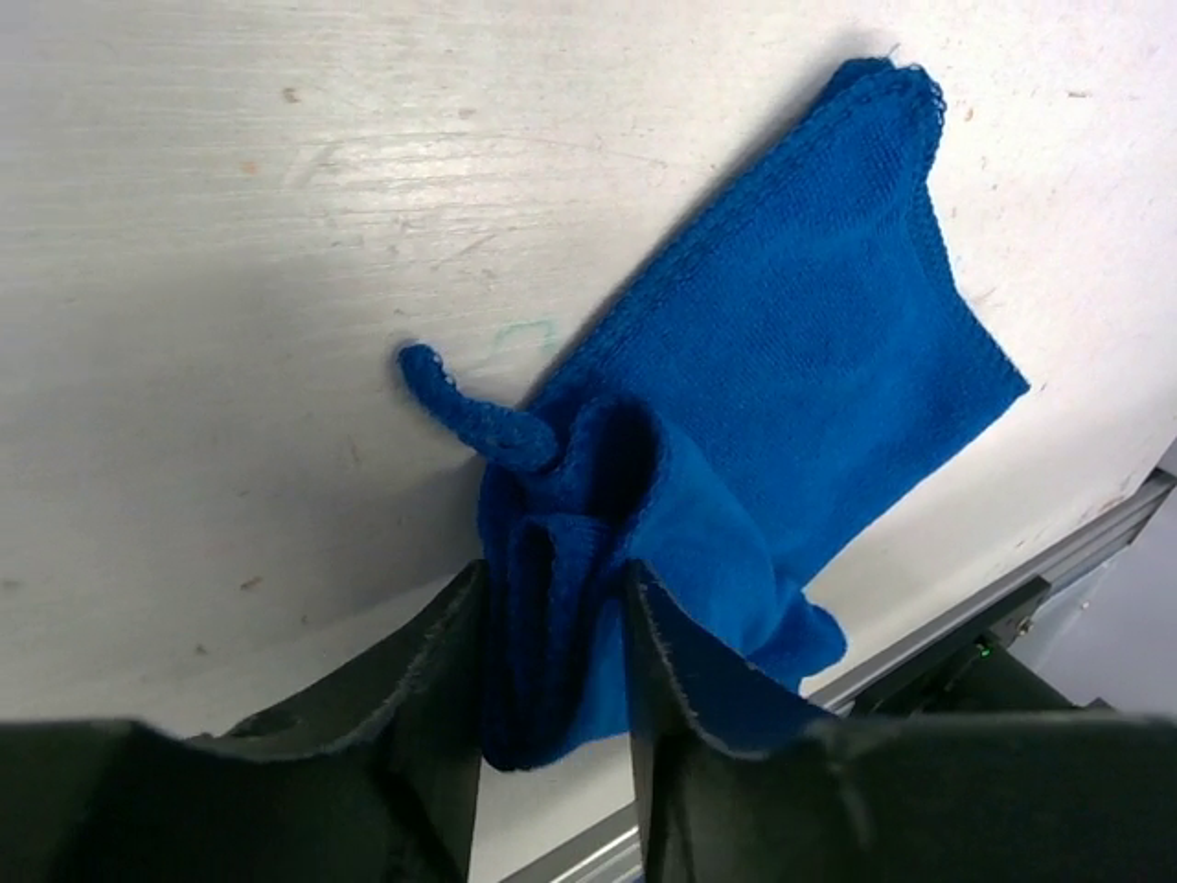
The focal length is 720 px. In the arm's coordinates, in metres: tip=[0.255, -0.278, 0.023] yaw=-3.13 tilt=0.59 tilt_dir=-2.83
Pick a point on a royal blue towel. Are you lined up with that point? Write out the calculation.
Royal blue towel: pixel (795, 363)
Spot straight below the gripper: (560, 565)
Offset right in the image ~ 0.071 m
Offset up in the image ~ 0.020 m
Image right, in the arm's axes = (cos(yaw), sin(yaw)) = (cos(-3.13), sin(-3.13)) = (-1.000, -0.012)
Image up, in the arm's axes = (-sin(yaw), cos(yaw)) = (0.012, -1.000)
Move = offset right * image right + offset up * image up = 0.071 * (-1.000, -0.012) + 0.020 * (0.012, -1.000) = (-0.071, -0.021) m
New position = tip + move = (0.255, -0.278) + (-0.071, -0.021) = (0.184, -0.299) m
Distance to move = sqrt((-0.071)**2 + (-0.021)**2) = 0.074 m
Lined up (within 0.02 m)? 0.074 >= 0.02, so no
